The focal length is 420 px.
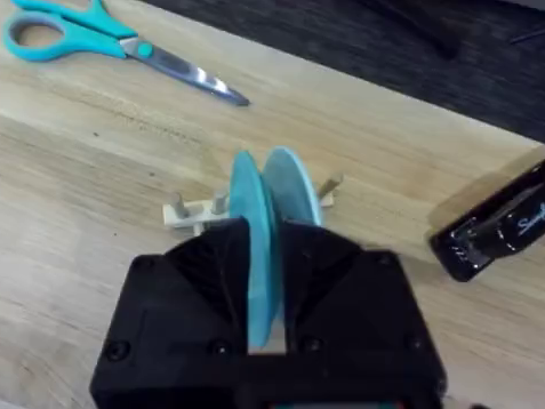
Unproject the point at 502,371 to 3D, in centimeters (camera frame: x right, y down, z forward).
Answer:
(17.3, 12.7, 32.2)

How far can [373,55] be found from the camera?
1.37m

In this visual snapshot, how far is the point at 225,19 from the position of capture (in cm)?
132.5

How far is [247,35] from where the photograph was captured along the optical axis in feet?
4.34

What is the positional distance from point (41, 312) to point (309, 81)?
0.27m

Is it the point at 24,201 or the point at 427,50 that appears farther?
the point at 427,50

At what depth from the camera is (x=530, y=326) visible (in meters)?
0.33

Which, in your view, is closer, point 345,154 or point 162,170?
point 162,170

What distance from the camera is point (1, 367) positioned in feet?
0.91

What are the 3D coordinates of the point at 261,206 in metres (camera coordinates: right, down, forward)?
(-0.006, 0.001, 0.215)

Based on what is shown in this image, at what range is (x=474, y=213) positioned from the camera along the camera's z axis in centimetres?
33.1

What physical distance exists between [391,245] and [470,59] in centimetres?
132.4

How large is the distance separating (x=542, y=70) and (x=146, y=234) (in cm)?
158.9

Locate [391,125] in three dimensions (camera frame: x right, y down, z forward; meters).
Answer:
(0.099, -0.067, 0.353)

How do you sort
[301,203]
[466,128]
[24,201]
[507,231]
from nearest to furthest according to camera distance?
[301,203]
[507,231]
[24,201]
[466,128]

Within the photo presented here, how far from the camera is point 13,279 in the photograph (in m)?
0.29

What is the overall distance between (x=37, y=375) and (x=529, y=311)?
366mm

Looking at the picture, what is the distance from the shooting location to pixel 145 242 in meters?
0.31

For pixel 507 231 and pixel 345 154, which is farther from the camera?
pixel 345 154

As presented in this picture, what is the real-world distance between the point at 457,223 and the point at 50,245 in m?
0.31

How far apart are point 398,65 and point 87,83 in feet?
4.06

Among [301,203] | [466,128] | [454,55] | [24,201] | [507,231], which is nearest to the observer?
[301,203]

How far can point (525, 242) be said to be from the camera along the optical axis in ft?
0.92
